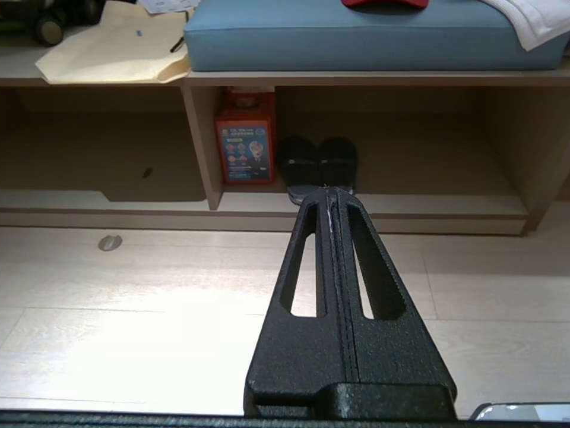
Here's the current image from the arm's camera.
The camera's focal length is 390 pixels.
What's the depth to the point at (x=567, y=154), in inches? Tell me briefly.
Roughly 31.7 inches.
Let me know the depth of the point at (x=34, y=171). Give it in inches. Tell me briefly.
Roughly 44.8 inches from the viewpoint.
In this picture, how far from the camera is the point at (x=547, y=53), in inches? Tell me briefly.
The point at (x=547, y=53) sits about 27.2 inches away.
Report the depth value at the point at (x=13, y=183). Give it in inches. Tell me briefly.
It's roughly 43.4 inches from the lens.
